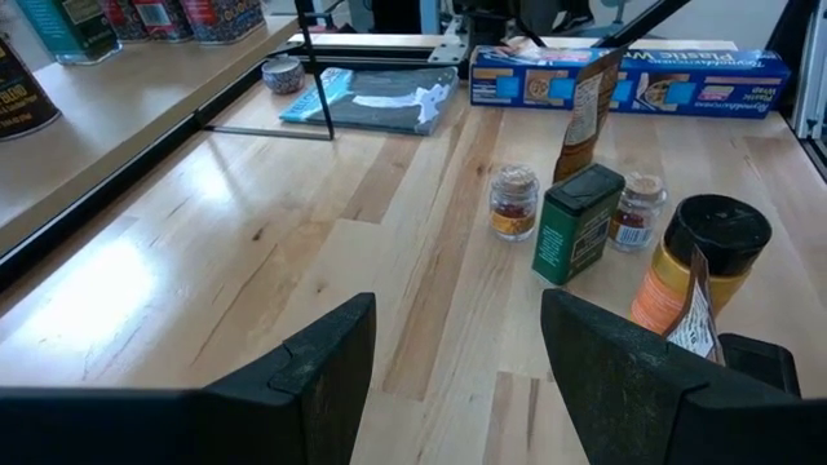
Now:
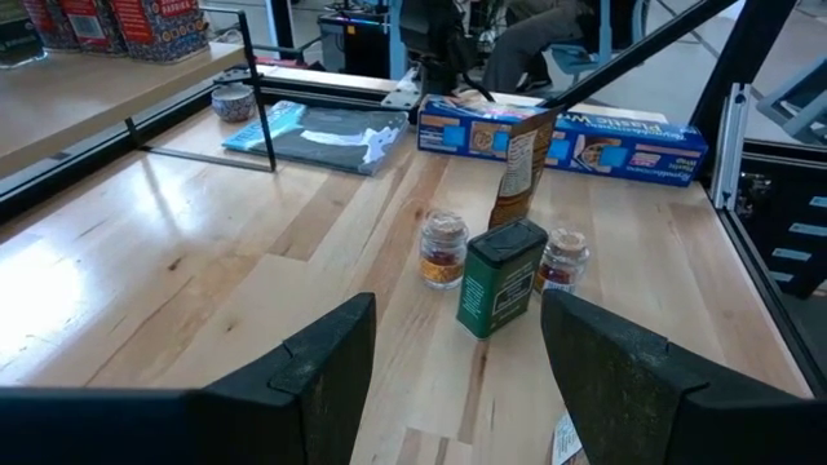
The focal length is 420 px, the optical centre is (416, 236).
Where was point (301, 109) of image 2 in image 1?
[349, 74]
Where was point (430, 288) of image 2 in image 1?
[504, 241]
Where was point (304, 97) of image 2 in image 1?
[351, 62]
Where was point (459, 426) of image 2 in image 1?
[548, 367]
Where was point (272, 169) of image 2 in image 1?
[330, 138]
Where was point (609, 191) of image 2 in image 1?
[677, 130]
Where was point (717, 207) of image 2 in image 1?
[801, 137]
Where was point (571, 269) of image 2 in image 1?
[646, 212]
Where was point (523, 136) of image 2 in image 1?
[590, 80]
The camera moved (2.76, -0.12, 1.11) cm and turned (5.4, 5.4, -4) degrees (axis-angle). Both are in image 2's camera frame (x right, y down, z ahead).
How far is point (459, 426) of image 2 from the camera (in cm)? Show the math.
Match in image 1: (548, 367)
Lens distortion: small
With the camera's turn undone = (548, 367) rotated by (-5.4, -5.4, 4) degrees = (499, 416)
Disparity in x = 499 - 459 = 40 px
Pixels from centre = 499 - 416 = 83 px
Depth = (focal length * move right - pixels from centre * move ahead) / disparity = (420 * 2.76 - 83 * 1.11) / 40 = (1159.2 - 92.13) / 40 = 1067.07 / 40 = 26.7 cm
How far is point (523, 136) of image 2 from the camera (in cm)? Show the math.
Match in image 1: (590, 80)
Lens distortion: small
With the camera's turn undone = (590, 80) rotated by (-5.4, -5.4, 4) degrees = (550, 138)
Disparity in x = 550 - 523 = 27 px
Pixels from centre = 550 - 416 = 134 px
Depth = (focal length * move right - pixels from centre * move ahead) / disparity = (420 * 2.76 - 134 * 1.11) / 27 = (1159.2 - 148.74) / 27 = 1010.46 / 27 = 37.4 cm
